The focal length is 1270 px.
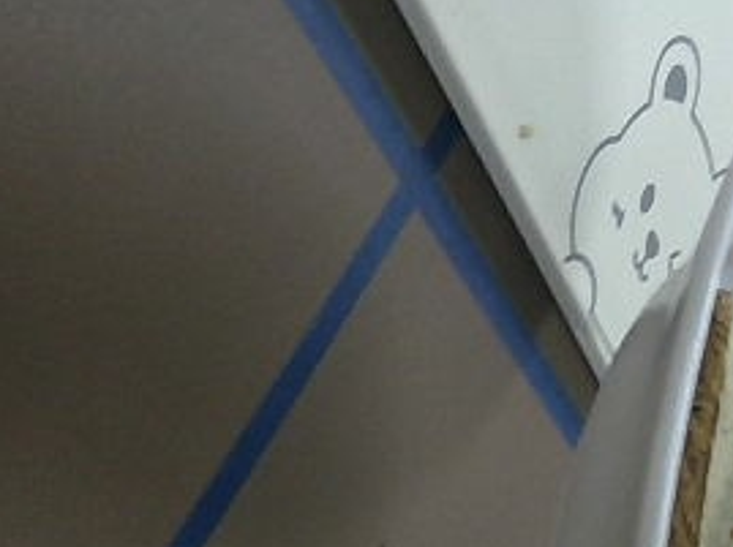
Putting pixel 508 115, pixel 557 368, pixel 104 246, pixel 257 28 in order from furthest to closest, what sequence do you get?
pixel 557 368, pixel 508 115, pixel 257 28, pixel 104 246

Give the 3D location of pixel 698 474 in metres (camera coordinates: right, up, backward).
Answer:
(0.046, -0.028, -0.173)

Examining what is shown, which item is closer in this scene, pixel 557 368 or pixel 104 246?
pixel 104 246

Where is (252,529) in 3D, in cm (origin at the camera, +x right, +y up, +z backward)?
(-2.8, -6.3, -31.7)

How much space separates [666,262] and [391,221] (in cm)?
16.9

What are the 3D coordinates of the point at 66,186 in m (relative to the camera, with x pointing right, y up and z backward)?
(-0.058, 0.017, -0.254)

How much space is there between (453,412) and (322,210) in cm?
9.2

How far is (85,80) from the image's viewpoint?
0.827ft

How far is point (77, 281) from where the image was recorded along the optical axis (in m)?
0.260

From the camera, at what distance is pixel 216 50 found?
27.6cm

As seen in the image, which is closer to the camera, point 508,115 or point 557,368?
point 508,115

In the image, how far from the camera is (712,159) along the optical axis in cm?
48.5

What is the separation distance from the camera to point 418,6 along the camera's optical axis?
0.322m

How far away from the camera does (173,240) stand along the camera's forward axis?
0.913 ft

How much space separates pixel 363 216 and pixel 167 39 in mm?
80

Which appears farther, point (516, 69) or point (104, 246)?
point (516, 69)

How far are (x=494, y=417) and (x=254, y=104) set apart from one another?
150 millimetres

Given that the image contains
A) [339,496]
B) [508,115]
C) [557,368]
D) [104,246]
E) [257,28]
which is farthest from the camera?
[557,368]

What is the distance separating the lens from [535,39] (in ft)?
1.208

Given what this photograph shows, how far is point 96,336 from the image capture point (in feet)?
0.876

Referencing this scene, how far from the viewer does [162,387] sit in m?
0.284

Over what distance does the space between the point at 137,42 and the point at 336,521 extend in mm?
146

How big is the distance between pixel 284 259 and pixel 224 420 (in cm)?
4.0
